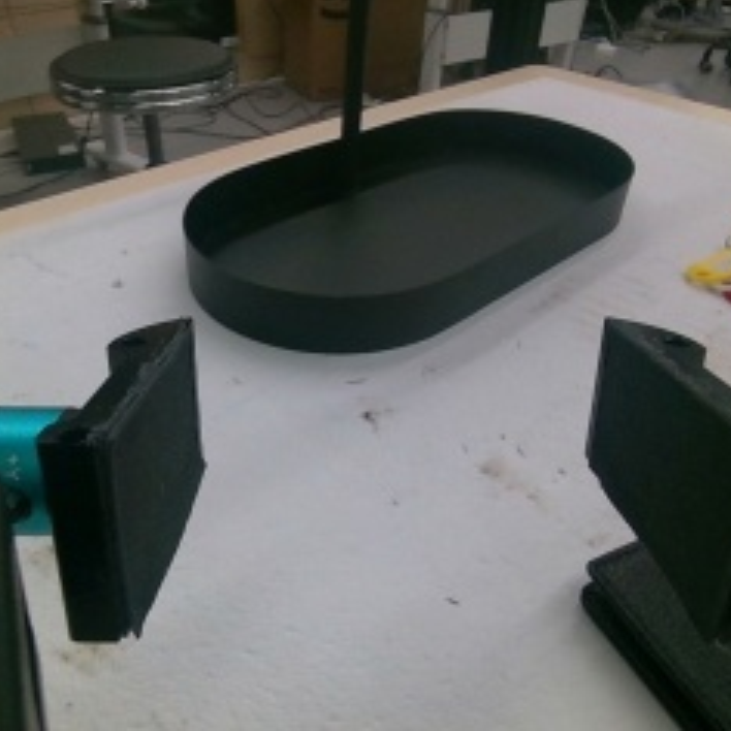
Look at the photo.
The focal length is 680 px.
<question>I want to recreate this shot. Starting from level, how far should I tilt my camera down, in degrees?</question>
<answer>38</answer>
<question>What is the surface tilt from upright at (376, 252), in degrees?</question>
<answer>89</answer>
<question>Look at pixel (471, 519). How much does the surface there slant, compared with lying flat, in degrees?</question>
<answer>0</answer>
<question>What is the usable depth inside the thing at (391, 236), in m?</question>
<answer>0.030</answer>
